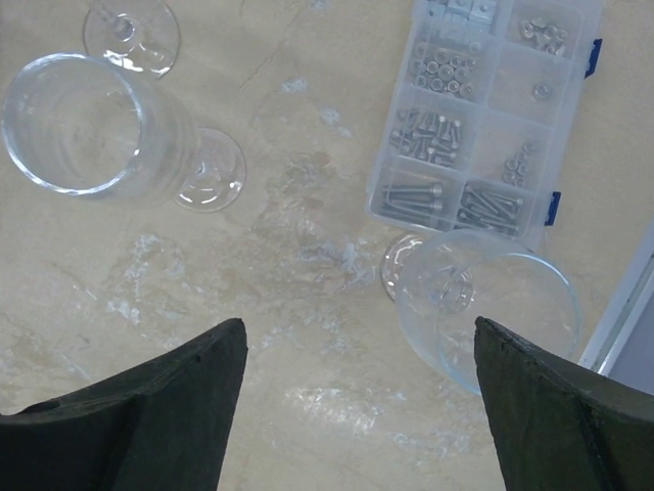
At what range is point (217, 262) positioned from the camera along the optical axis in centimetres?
37.5

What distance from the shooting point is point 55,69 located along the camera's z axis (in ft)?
0.628

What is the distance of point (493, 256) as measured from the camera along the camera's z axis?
0.354 m

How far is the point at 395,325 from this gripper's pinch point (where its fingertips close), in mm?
235

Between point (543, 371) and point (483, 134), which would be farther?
point (483, 134)

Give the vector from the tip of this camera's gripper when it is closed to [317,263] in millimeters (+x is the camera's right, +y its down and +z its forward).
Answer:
(-18, -13, 225)

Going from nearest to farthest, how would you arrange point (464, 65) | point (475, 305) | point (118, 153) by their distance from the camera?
point (118, 153), point (464, 65), point (475, 305)

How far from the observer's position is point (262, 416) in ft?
1.252

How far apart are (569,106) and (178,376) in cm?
34.1

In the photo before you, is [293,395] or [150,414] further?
[293,395]

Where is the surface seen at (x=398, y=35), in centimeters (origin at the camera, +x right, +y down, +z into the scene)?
(5.8, -17.2, 36.0)

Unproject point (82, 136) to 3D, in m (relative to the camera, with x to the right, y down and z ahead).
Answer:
(-0.107, -0.048, 0.203)

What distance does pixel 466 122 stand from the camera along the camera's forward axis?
1.101 feet

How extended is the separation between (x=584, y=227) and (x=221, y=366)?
1.156 ft

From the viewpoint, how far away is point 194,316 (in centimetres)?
37.8

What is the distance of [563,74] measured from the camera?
1.056ft

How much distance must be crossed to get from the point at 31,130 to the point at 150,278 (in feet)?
0.645

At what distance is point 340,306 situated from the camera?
37.4cm

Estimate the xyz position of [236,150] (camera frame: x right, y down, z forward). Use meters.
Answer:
(-0.073, -0.077, 0.369)

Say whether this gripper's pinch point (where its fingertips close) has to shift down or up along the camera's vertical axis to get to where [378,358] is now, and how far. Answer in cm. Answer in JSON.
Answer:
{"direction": "down", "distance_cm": 6.8}

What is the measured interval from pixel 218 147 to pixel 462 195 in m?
0.200

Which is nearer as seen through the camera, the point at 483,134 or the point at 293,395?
the point at 483,134

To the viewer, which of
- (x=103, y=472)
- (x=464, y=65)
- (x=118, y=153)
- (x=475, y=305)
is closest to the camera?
(x=103, y=472)

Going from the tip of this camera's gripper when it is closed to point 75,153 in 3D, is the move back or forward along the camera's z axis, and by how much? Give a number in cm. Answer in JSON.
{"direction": "forward", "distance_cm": 5.6}

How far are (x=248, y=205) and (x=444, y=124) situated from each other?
0.554ft

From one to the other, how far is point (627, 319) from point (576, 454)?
39.1cm

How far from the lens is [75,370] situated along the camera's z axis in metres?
0.383
